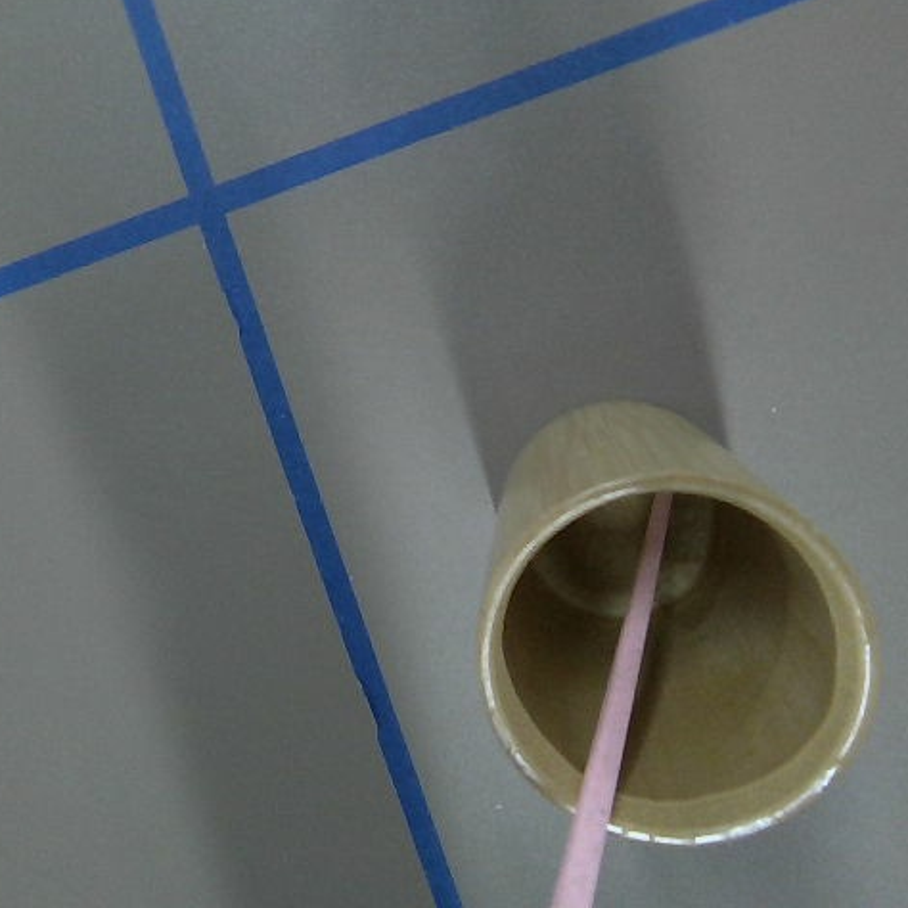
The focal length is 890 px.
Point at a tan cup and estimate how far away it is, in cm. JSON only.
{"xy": [755, 688], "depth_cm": 22.0}
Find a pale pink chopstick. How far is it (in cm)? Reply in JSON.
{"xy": [589, 830], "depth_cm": 17.8}
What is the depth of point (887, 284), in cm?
28.0
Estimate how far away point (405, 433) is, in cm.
31.1
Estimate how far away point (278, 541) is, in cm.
32.5
